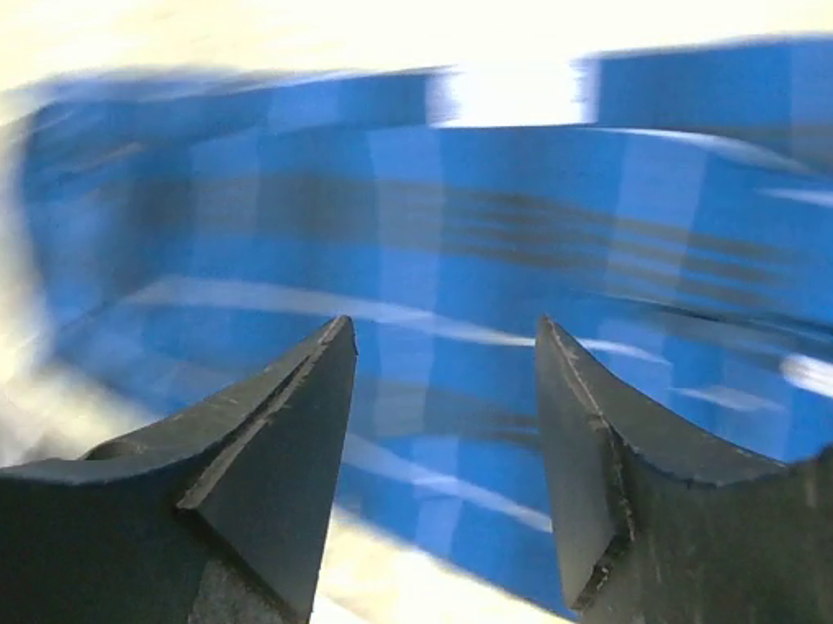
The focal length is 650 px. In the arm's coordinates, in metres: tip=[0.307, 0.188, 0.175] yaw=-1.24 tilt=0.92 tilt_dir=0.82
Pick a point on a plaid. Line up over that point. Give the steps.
Plaid: pixel (418, 190)
Spot straight below the gripper: (640, 269)
Offset right in the picture ≈ -0.111 m
Offset up in the picture ≈ 0.034 m
Picture right, in the arm's axes = (cos(yaw), sin(yaw)) = (cos(-1.24), sin(-1.24)) = (0.325, -0.946)
Picture up, in the arm's axes = (-sin(yaw), cos(yaw)) = (0.946, 0.325)
Move = offset right · picture right + offset up · picture up = -0.111 · (0.325, -0.946) + 0.034 · (0.946, 0.325) = (-0.004, 0.116) m
Target = tip + move = (0.307, 0.188) + (-0.004, 0.116) = (0.303, 0.304) m
Distance to move = √((-0.004)² + 0.116²) = 0.116 m
Lined up already (within 0.02 m)? 0.116 ≥ 0.02, so no
